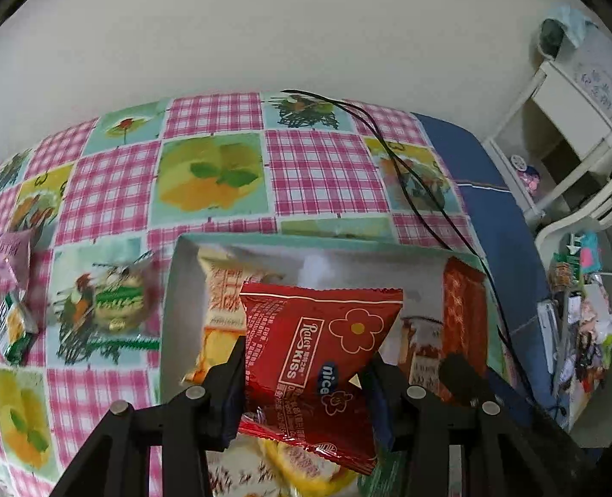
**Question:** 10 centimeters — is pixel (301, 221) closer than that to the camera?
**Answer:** No.

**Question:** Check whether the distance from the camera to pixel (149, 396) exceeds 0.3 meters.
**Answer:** No.

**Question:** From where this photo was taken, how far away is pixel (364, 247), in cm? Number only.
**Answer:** 21.8

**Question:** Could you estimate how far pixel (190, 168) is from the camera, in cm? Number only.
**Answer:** 24.6

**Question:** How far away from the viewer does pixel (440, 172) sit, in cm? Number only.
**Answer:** 32.6

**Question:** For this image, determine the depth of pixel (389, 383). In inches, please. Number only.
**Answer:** 3.1

